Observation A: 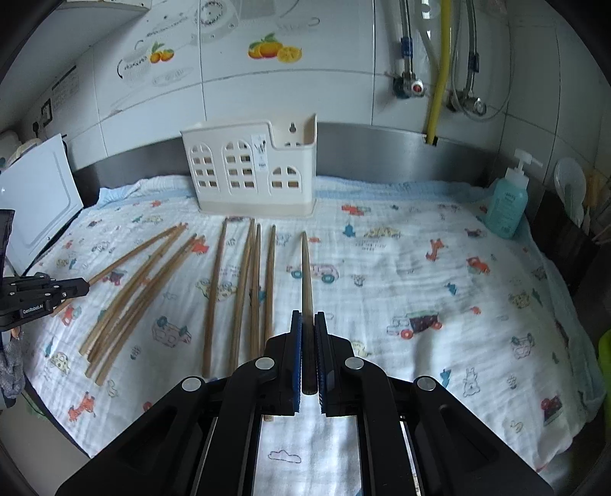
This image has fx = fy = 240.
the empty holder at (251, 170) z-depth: 0.290 m
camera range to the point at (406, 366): 0.165 m
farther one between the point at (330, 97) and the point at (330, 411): The point at (330, 97)
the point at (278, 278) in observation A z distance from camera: 0.246 m
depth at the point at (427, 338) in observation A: 0.179 m
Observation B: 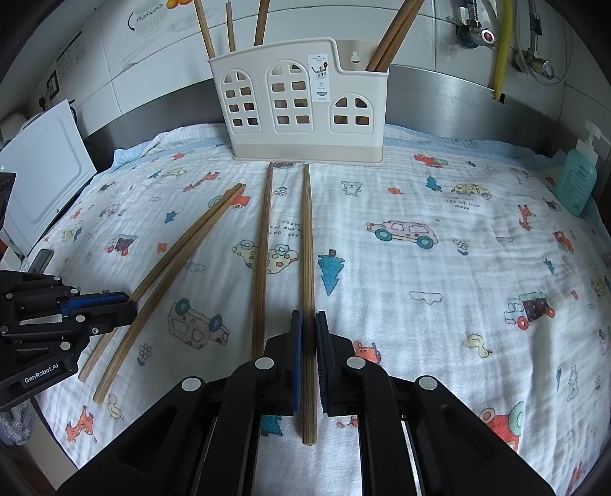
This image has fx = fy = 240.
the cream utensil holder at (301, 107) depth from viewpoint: 0.202 m
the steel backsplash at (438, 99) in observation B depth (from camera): 0.263 m
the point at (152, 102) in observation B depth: 0.318 m
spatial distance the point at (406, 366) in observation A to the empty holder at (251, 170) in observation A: 0.286 m
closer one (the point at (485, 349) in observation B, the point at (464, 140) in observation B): The point at (485, 349) in observation B
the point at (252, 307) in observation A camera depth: 0.210 m
